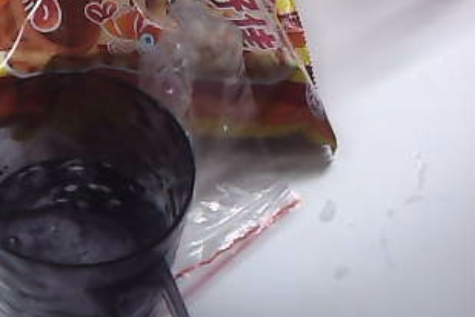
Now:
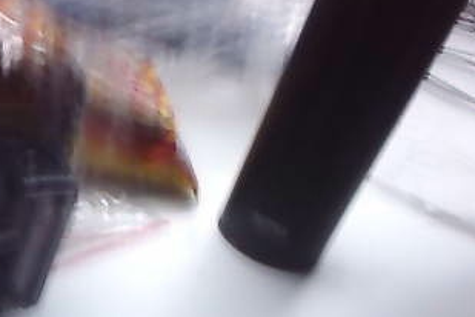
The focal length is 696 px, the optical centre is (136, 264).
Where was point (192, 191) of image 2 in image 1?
[329, 147]
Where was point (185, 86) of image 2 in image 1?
out of view
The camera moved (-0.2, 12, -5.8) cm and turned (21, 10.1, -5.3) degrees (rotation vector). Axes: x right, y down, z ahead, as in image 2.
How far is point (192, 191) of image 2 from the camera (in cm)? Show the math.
In image 1: (329, 147)
Lens distortion: small
With the camera's turn undone = (329, 147) rotated by (-21, -10.1, 5.3) degrees = (200, 417)
Disparity in y = 417 − 191 = 226 px
Pixels from centre = 417 − 264 = 153 px
Depth = (focal length × move down − pixels from centre × move ahead) / disparity = (696 × 12 − 153 × (-5.8)) / 226 = (8352 − (-887.4)) / 226 = 9239.4 / 226 = 40.9 cm
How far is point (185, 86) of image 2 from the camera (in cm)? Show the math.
In image 1: out of view, so can't triangulate
Estimated depth ≈ 55.0 cm
